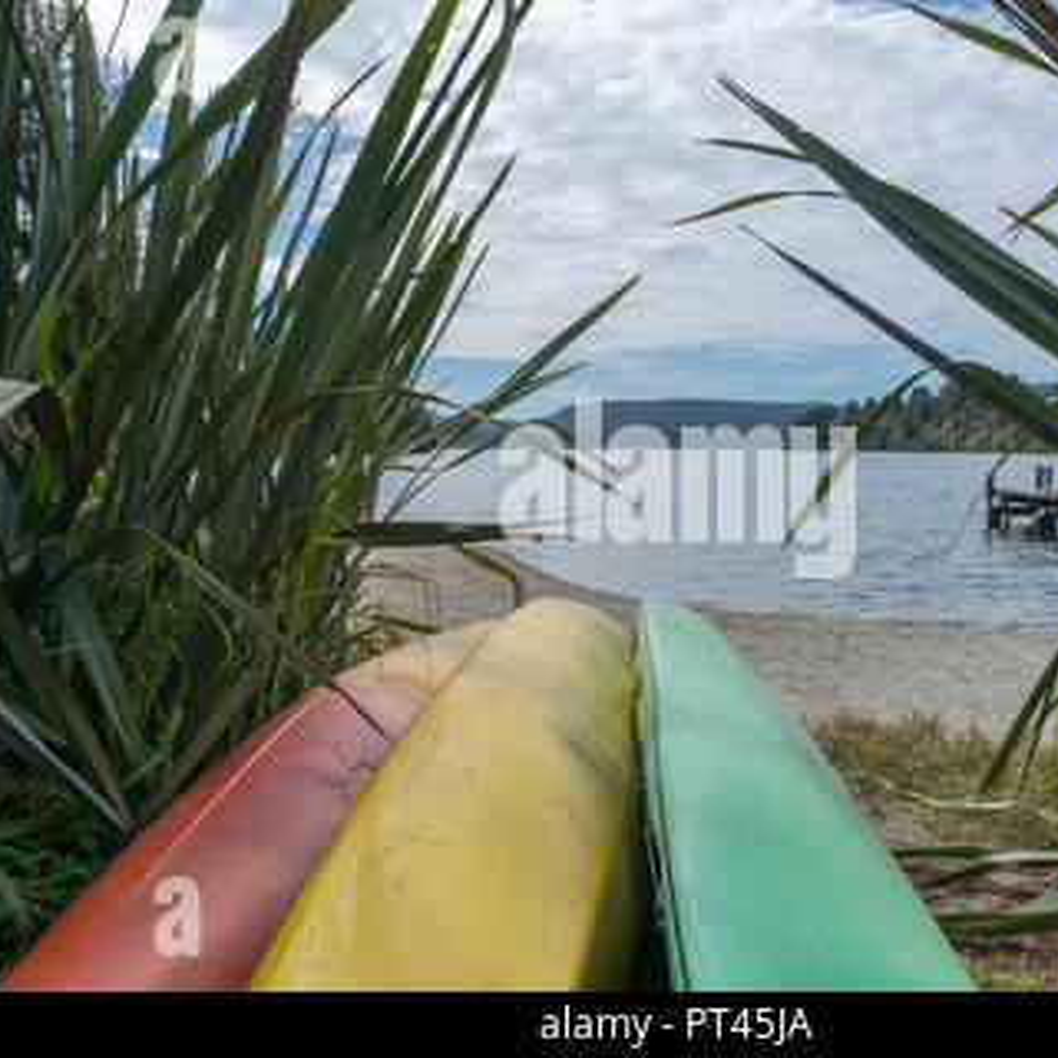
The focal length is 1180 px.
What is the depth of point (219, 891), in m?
2.39
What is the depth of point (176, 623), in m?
2.80
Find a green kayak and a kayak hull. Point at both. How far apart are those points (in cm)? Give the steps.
Green kayak: pixel (765, 841), depth: about 242.7 cm
Kayak hull: pixel (236, 841), depth: about 250.5 cm
Difference in the image plane: about 112.0 cm
Depth difference = 250.5 - 242.7 = 7.8 cm
Distance = sqrt(difference in the image plane^2 + depth difference^2) = sqrt(112.0^2 + 7.8^2) = 112.3 cm
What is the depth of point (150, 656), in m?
2.80
